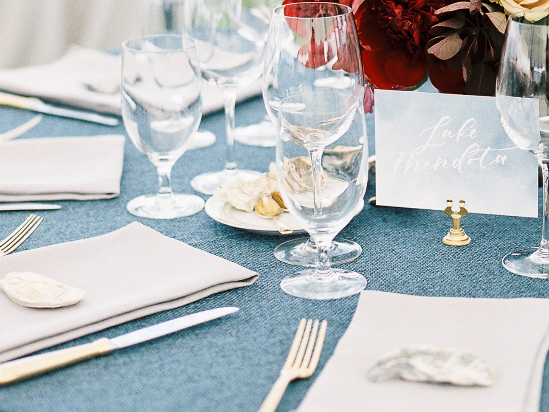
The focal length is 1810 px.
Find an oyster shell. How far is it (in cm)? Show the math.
Position in the image: (434, 367)
Edge pixels: (369, 368), (495, 373)
Size in pixels = √((495 - 369)² + (373 - 368)²) = 126 px
True size ≈ 8.3 cm
Depth = focal length · true size / size in pixels = 1810 · 8.3 / 126 = 119.2 cm
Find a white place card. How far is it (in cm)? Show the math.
Position in the image: (450, 154)
Edge pixels: (376, 126), (538, 189)
Size in pixels = √((538 - 376)² + (189 - 126)²) = 174 px
True size ≈ 13.9 cm
Depth = focal length · true size / size in pixels = 1810 · 13.9 / 174 = 144.6 cm
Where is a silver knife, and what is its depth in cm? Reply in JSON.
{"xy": [95, 347], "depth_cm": 123.5}
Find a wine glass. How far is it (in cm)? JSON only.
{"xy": [547, 115], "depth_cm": 134.8}
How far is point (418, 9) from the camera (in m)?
1.426
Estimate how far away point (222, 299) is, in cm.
133.2
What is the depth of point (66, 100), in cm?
180.2
